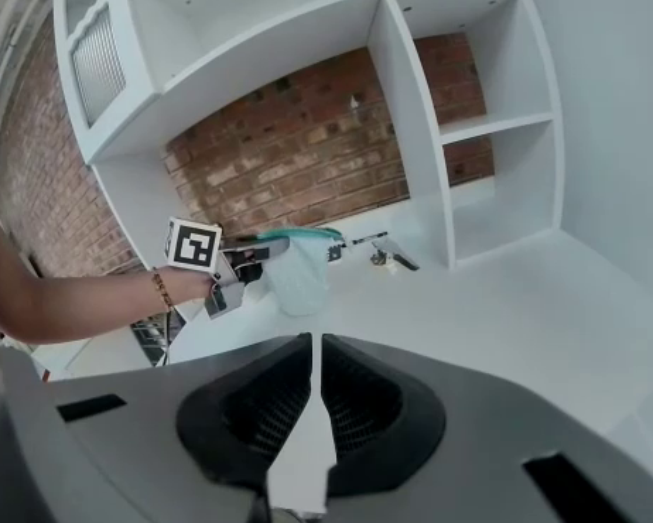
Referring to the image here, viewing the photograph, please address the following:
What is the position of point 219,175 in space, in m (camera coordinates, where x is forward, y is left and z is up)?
(0.636, 0.361, 0.283)

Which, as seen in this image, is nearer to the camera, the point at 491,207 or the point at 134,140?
the point at 134,140

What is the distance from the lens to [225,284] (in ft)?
0.985

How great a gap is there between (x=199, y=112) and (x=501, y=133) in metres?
0.783

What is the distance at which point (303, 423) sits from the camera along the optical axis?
10.39 inches

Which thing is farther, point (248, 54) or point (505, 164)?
point (505, 164)

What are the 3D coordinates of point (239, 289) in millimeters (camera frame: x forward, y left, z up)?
(329, 138, -46)

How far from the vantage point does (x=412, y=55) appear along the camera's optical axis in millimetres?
221

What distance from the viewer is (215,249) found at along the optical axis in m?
0.275

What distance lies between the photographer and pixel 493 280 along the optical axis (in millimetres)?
341

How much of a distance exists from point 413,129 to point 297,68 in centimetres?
33.3

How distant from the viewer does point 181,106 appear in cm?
34.1

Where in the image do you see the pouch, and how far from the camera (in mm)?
(298, 266), 404 mm

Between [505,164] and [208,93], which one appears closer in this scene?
[208,93]

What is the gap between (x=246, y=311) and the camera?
52.8 cm

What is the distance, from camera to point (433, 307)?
1.165 feet

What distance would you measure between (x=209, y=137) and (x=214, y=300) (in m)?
0.560

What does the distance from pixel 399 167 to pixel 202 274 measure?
59.9 centimetres
